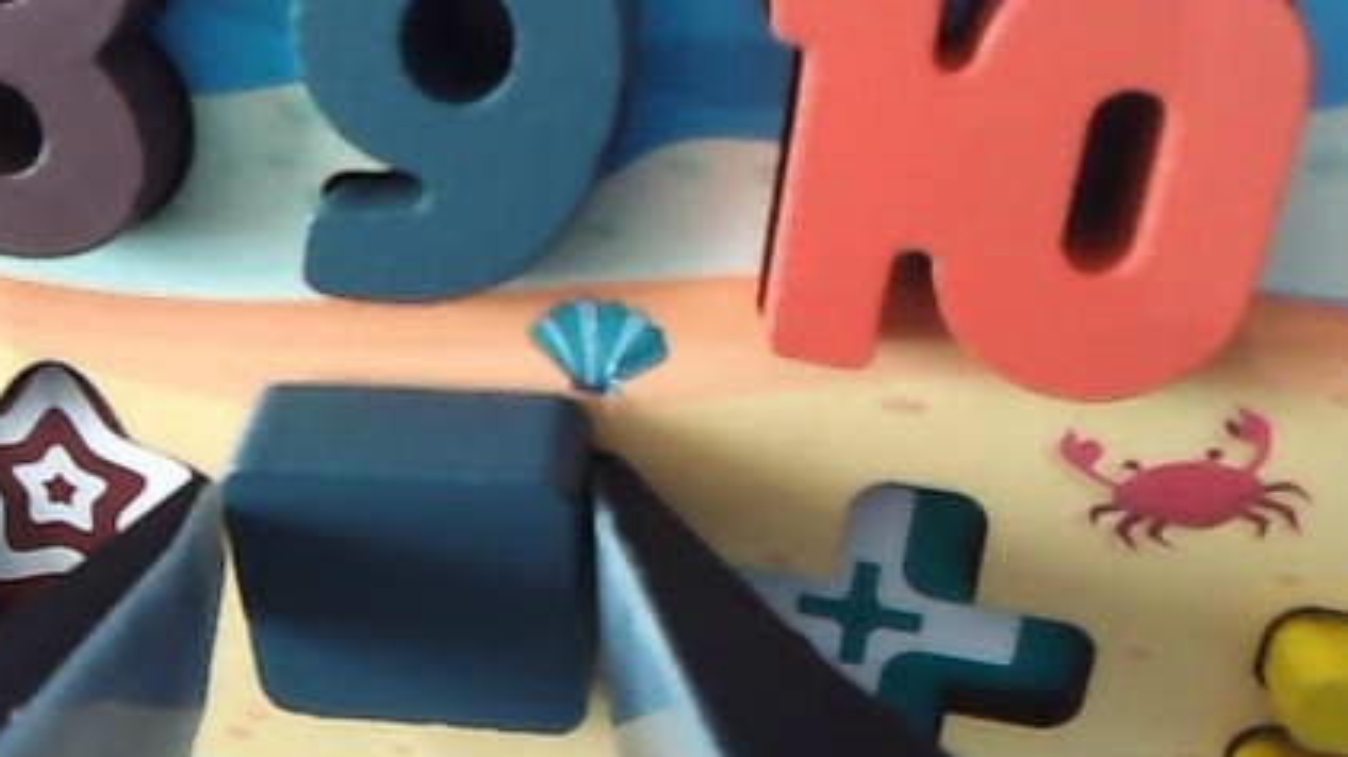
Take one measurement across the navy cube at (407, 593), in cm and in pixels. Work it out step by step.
Physical size ≈ 2.9 cm
Opposite edges: (403, 722), (415, 386)
Apparent size = √((415 - 403)² + (722 - 386)²) = 336 px
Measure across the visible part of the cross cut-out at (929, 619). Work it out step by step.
Physical size ≈ 2.8 cm
Opposite edges: (847, 523), (1017, 722)
Apparent size = √((1017 - 847)² + (722 - 523)²) = 262 px
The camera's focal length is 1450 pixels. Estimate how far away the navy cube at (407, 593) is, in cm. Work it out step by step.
Distance = focal length · physical size / apparent size = 1450 · 2.9 / 336 = 12.5 cm
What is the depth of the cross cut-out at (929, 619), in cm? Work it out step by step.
Distance = focal length · physical size / apparent size = 1450 · 2.8 / 262 = 15.5 cm
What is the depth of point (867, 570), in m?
0.151
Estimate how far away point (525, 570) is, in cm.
11.4
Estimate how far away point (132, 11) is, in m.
0.129
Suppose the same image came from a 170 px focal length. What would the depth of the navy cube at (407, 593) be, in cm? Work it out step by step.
Distance = focal length · physical size / apparent size = 170 · 2.9 / 336 = 1.5 cm
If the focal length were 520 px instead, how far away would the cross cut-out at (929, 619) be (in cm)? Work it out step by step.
Distance = focal length · physical size / apparent size = 520 · 2.8 / 262 = 5.6 cm
